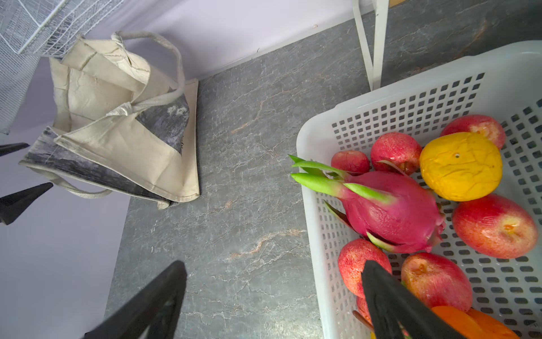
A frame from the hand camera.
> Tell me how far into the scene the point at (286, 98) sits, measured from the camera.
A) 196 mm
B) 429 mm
B)
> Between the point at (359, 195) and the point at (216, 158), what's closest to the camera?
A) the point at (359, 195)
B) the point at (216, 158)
A)
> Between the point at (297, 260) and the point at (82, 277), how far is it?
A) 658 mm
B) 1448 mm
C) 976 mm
A)
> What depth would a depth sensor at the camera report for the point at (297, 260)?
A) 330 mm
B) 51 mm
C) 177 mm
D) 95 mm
A)
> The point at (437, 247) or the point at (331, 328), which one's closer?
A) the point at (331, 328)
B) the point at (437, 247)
A)
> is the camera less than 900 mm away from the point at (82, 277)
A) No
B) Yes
B)
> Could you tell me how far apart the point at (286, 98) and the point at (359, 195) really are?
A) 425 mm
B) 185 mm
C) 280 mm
C)
